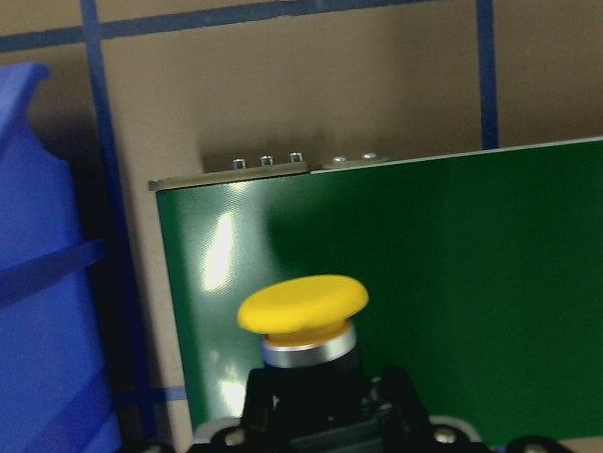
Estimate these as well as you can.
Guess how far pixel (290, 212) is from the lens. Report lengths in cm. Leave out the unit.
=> 22.6
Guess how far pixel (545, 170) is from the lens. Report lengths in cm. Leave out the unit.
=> 22.1
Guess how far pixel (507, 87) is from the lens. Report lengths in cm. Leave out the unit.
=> 28.3
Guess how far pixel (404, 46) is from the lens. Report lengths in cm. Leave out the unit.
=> 28.1
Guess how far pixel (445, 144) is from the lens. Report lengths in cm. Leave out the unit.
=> 28.8
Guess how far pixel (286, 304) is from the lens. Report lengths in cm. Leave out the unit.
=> 14.3
